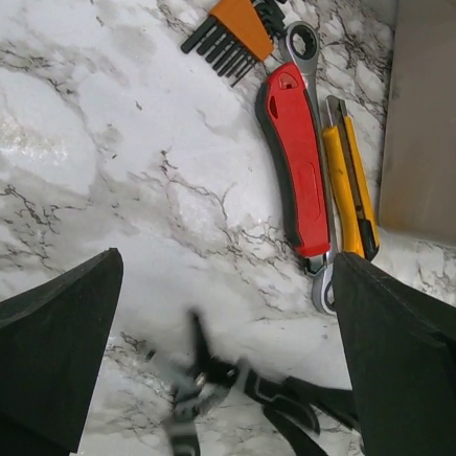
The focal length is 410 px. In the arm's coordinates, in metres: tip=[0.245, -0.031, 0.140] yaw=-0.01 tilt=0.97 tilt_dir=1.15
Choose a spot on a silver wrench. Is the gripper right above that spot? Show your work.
Silver wrench: pixel (304, 59)
Spot straight below the gripper: (135, 237)
Error right in the image: about 0.129 m
Error up in the image: about 0.132 m
Image right, in the arm's axes = (cos(yaw), sin(yaw)) = (cos(-0.01), sin(-0.01)) = (1.000, -0.010)
Image up, in the arm's axes = (-sin(yaw), cos(yaw)) = (0.010, 1.000)
Move = error right * image right + error up * image up = 0.129 * (1.000, -0.010) + 0.132 * (0.010, 1.000) = (0.130, 0.131) m
Target = tip + move = (0.245, -0.031) + (0.130, 0.131) = (0.375, 0.100) m
Distance to move = sqrt(0.130^2 + 0.131^2) = 0.185 m
Lined up (within 0.02 m)? 0.185 >= 0.02, so no
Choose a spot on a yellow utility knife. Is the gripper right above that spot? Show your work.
Yellow utility knife: pixel (359, 228)
Spot straight below the gripper: (135, 237)
Error right in the image: about 0.178 m
Error up in the image: about 0.001 m
Image right, in the arm's axes = (cos(yaw), sin(yaw)) = (cos(-0.01), sin(-0.01)) = (1.000, -0.010)
Image up, in the arm's axes = (-sin(yaw), cos(yaw)) = (0.010, 1.000)
Move = error right * image right + error up * image up = 0.178 * (1.000, -0.010) + 0.001 * (0.010, 1.000) = (0.178, -0.001) m
Target = tip + move = (0.245, -0.031) + (0.178, -0.001) = (0.423, -0.032) m
Distance to move = sqrt(0.178^2 + (-0.001)^2) = 0.178 m
Lined up (within 0.02 m)? 0.178 >= 0.02, so no
